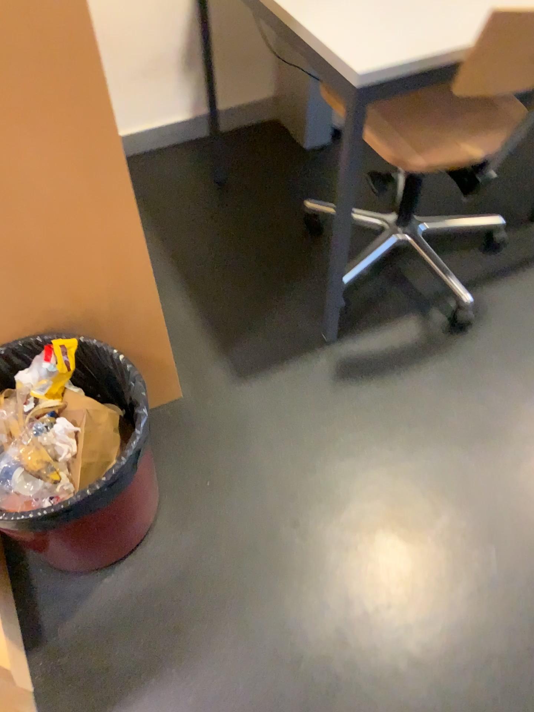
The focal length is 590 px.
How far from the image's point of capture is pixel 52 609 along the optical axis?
1163 mm

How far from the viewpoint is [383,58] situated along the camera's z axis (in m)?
1.02

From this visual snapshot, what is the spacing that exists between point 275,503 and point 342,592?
229 millimetres

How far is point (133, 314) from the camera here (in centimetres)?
120

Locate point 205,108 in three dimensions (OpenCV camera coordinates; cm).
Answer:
(-21, -83, 204)

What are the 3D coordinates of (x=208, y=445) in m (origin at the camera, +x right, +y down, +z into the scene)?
(-0.13, 0.23, 1.39)

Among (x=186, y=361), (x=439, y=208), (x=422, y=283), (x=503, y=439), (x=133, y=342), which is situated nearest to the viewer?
(x=133, y=342)

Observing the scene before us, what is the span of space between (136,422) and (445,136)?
3.05ft

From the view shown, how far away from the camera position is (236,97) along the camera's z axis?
83.1 inches

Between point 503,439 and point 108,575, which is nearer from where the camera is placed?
point 108,575

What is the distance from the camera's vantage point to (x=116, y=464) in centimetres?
102

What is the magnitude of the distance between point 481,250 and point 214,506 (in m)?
1.12

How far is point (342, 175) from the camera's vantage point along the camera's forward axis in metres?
1.19

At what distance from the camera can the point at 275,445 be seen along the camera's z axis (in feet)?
4.54

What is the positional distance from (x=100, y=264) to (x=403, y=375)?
2.66 feet

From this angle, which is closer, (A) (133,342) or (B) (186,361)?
(A) (133,342)

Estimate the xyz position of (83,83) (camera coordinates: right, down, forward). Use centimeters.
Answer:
(-25, -37, 81)

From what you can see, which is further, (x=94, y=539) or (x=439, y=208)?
(x=439, y=208)

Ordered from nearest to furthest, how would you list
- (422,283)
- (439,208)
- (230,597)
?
1. (230,597)
2. (422,283)
3. (439,208)

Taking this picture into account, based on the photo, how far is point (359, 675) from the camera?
1.09 m

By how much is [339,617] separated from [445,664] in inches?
8.1

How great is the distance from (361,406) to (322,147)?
106 cm

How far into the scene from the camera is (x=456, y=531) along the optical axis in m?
1.25
